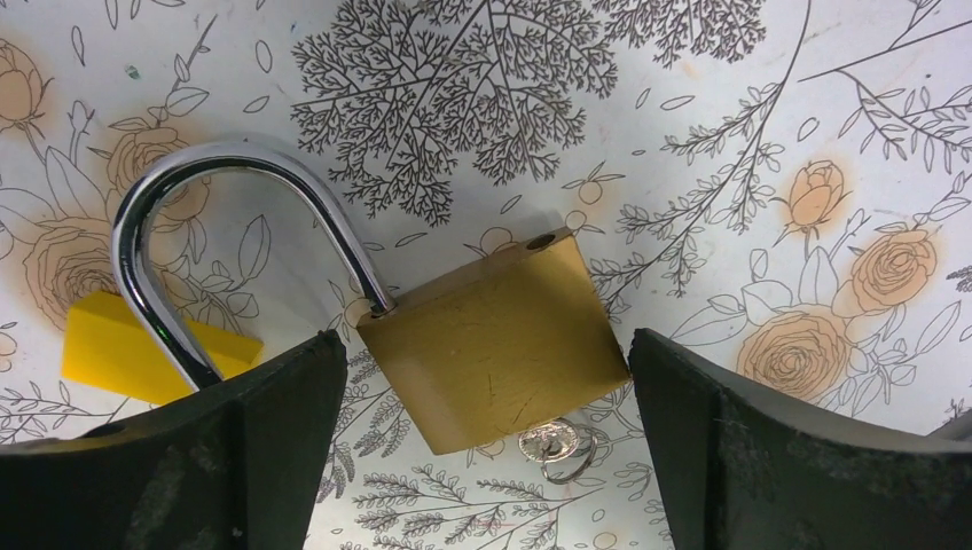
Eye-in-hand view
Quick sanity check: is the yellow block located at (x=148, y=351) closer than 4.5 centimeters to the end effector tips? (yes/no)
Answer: No.
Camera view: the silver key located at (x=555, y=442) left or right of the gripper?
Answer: Right, no doubt.
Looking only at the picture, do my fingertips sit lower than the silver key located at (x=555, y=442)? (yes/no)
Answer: No.
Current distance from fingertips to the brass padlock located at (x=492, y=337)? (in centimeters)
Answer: About 1 centimeter straight-line.
